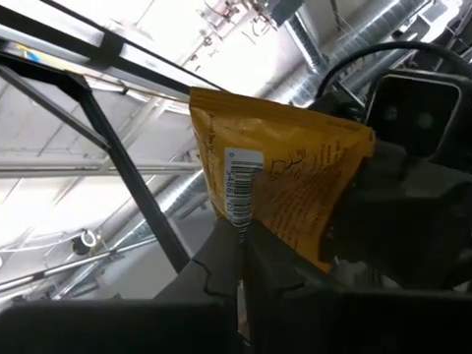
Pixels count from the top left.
- camera depth of the barcode at (239, 212): 10 centimeters
- camera depth of point (255, 72): 373 centimeters
- camera depth of point (216, 75): 330 centimeters
- camera depth of point (16, 269): 359 centimeters
- camera depth of point (155, 268): 487 centimeters
- camera depth of point (396, 15): 425 centimeters
